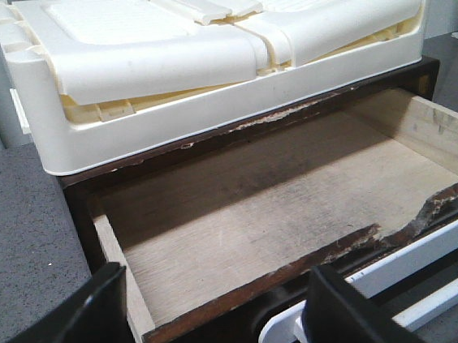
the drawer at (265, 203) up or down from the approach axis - Down.
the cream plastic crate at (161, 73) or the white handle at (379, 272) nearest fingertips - The white handle.
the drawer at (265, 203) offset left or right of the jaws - 4.5 centimetres right.
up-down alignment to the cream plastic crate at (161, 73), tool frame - 4.6 centimetres up.
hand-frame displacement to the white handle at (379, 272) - 9.1 centimetres right, 5.5 centimetres down, 9.2 centimetres forward.
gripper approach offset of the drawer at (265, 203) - 21.7 centimetres.
